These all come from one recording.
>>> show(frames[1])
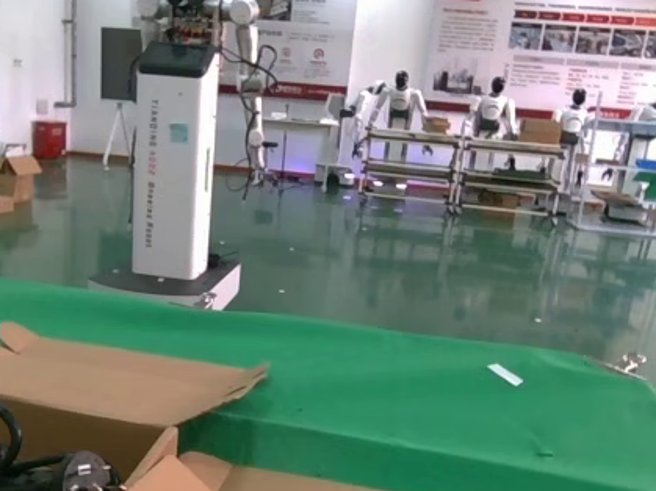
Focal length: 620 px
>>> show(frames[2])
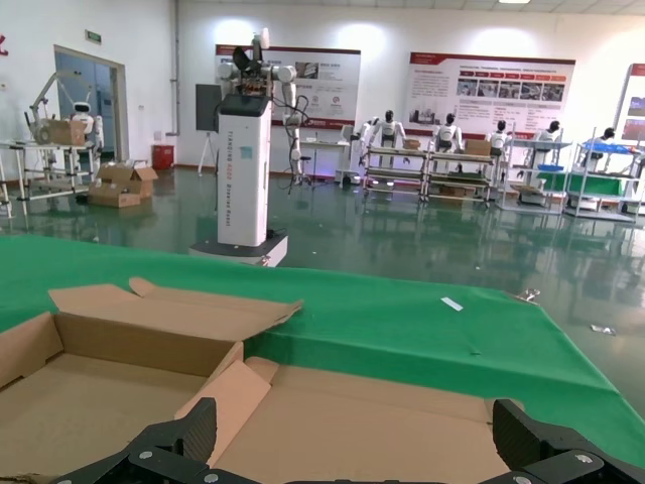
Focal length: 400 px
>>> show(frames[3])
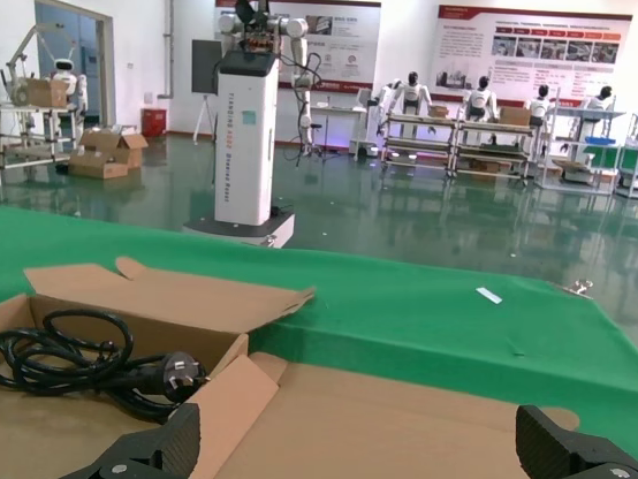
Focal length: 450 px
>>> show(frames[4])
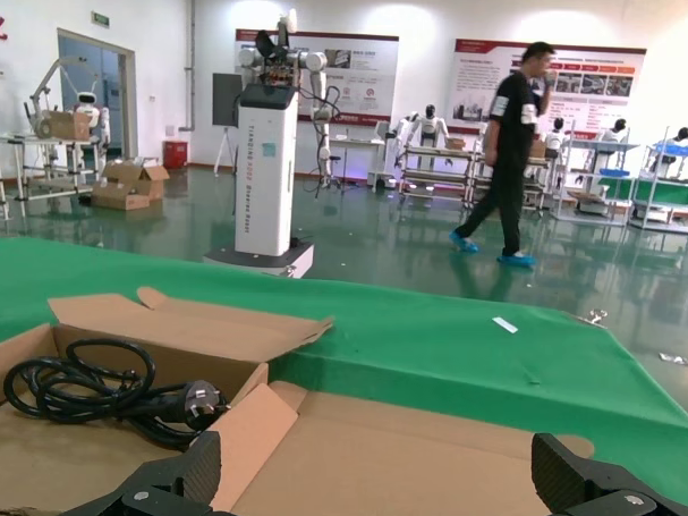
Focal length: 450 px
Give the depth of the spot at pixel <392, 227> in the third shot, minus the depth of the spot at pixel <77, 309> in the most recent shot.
10.2 feet
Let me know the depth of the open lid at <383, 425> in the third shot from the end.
1.3 feet
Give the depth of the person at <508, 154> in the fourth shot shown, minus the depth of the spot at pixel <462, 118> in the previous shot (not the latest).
-8.2 feet
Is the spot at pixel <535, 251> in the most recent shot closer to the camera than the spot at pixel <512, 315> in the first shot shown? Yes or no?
no
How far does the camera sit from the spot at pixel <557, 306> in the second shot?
8.8 feet
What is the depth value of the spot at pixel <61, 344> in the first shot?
2.2 feet
